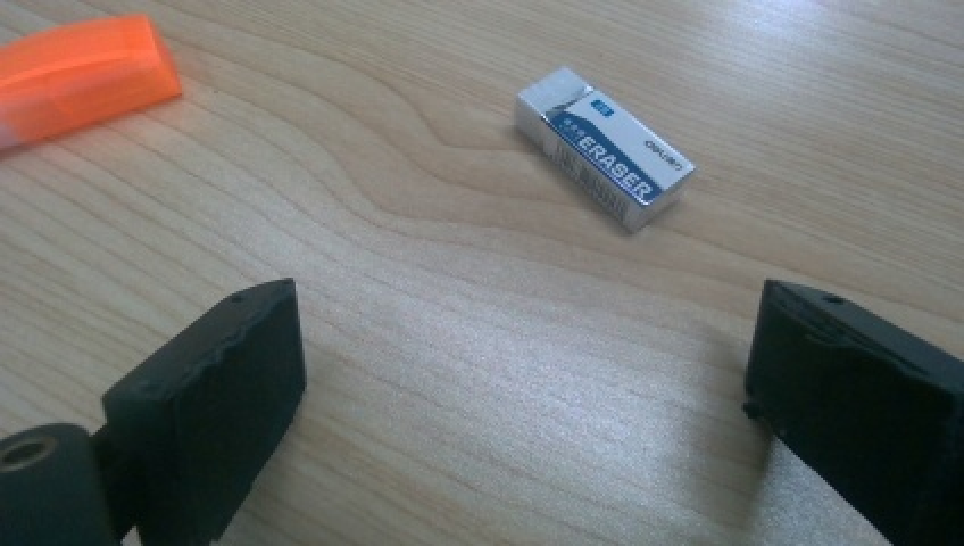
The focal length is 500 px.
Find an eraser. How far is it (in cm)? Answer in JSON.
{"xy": [621, 162], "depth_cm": 11.1}
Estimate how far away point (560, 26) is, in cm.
14.9
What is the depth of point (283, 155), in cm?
12.7
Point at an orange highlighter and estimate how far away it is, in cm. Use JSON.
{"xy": [89, 69], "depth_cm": 12.3}
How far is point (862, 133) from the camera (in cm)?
13.0
